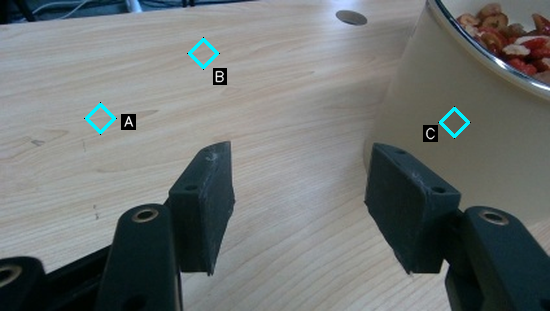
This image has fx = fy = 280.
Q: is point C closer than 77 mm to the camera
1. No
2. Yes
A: 1
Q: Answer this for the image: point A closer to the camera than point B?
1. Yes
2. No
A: 1
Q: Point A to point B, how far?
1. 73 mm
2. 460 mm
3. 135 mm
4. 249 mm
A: 3
